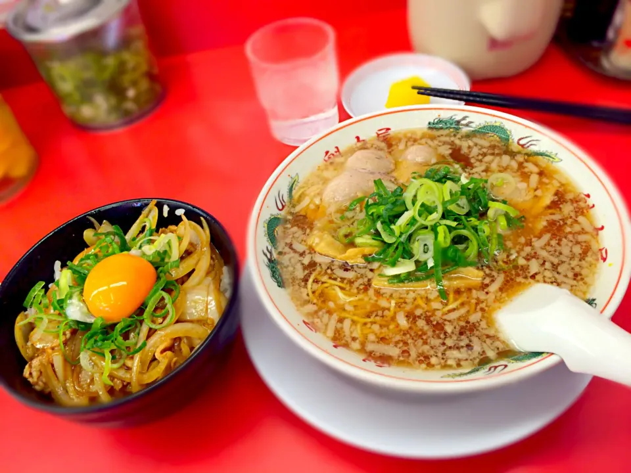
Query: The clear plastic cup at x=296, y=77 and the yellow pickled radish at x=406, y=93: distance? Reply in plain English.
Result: The direct distance between the clear plastic cup at x=296, y=77 and the yellow pickled radish at x=406, y=93 works out to 84 millimetres.
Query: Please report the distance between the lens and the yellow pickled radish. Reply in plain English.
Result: The camera's distance to the yellow pickled radish comes out to 523 millimetres.
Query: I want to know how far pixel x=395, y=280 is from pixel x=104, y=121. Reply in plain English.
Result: The estimated distance from pixel x=104, y=121 to pixel x=395, y=280 is 302 millimetres.
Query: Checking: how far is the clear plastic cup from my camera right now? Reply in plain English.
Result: The camera sees the clear plastic cup at a depth of 540 millimetres.
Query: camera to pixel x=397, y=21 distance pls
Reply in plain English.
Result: The camera is separated from pixel x=397, y=21 by 632 millimetres.
